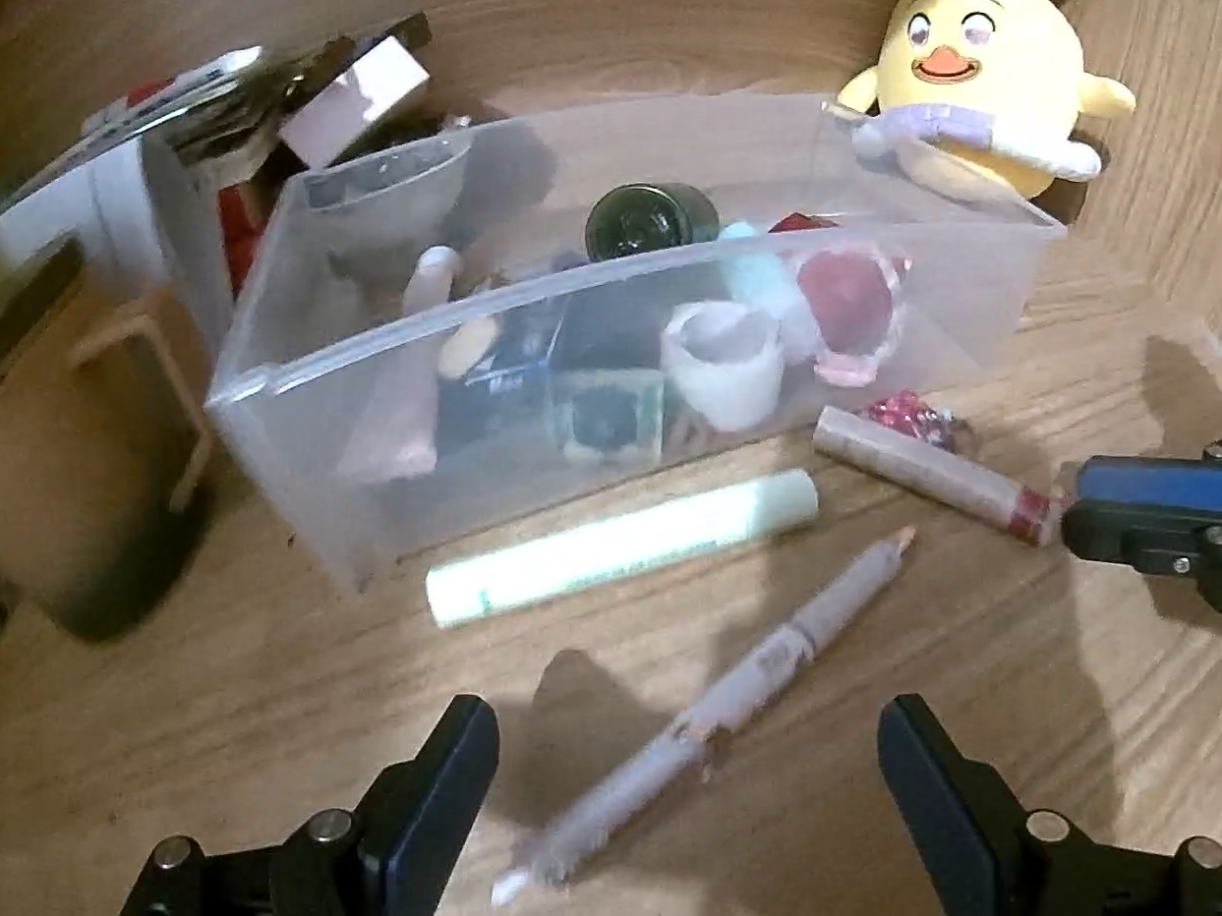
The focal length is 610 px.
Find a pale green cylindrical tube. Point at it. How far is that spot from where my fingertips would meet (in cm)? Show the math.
Where the fingertips would meet: pixel (688, 703), depth ≈ 13.1 cm
Pale green cylindrical tube: pixel (680, 529), depth ≈ 15.7 cm
Forward = object depth - fingertip depth = 15.7 - 13.1 = 2.6 cm
Right of the fingertips ≈ -0.2 cm
Down from the fingertips ≈ -3.9 cm
Distance = sqrt(forward^2 + right^2 + down^2) = sqrt(2.6^2 + (-0.2)^2 + (-3.9)^2) = 4.7 cm
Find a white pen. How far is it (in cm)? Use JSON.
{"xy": [763, 675], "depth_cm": 14.1}
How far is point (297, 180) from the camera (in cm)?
16.7
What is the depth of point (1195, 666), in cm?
14.5
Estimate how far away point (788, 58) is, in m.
0.32
